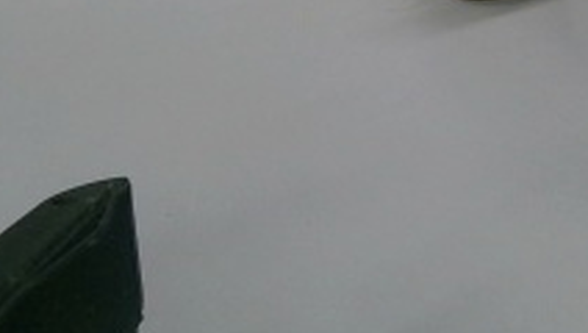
**Question:** Estimate the camera's range to the spot at (51,289). [cm]
**Answer:** 7.1 centimeters.

**Question:** Which is closest to the camera between the spot at (578,265) and the spot at (273,87)?
**Answer:** The spot at (578,265).

**Question:** How far from the spot at (367,84) is the spot at (342,289)? [cm]
**Answer:** 10.6 centimeters.

**Question:** distance from camera to the spot at (367,84)? [cm]
**Answer:** 25.7 centimeters.

**Question:** From where this photo was taken, how far away is the spot at (378,109)? [cm]
**Answer:** 24.4 centimeters.

